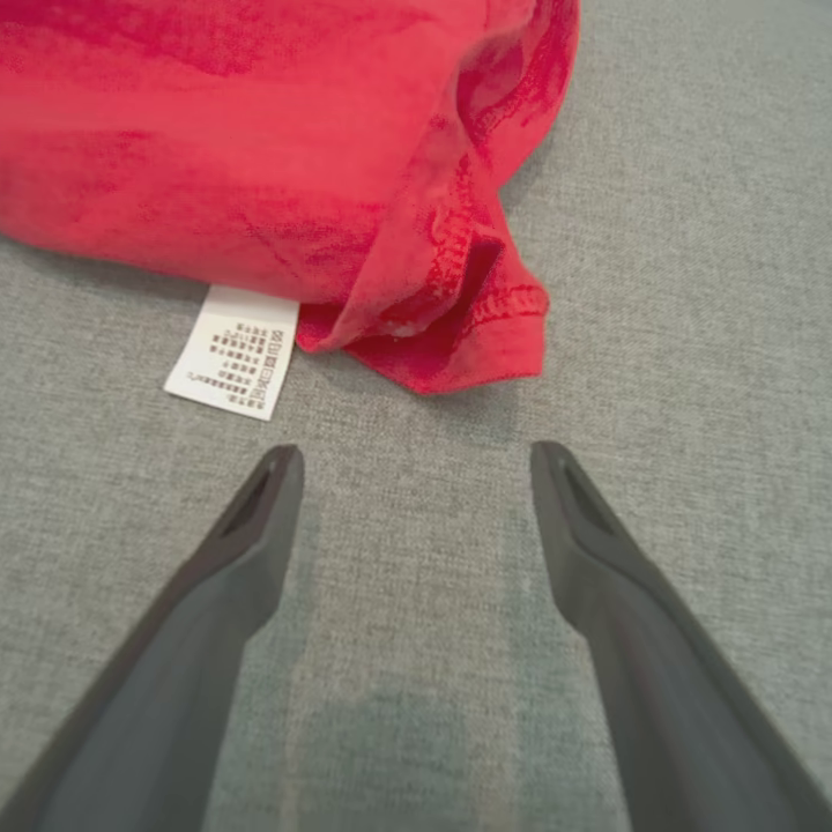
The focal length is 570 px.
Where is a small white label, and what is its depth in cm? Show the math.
Pixel: (227, 373)
Edge pixels: (190, 335), (286, 363)
Size in the image = sqrt((286 - 190)^2 + (363 - 335)^2) = 100 px
True size ≈ 2.5 cm
Distance from the camera = focal length * true size / size in the image = 570 * 2.5 / 100 = 14.2 cm
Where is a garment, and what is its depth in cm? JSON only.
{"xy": [268, 146], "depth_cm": 12.7}
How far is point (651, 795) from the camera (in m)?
0.062
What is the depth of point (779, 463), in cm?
14.2
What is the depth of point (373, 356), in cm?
13.8
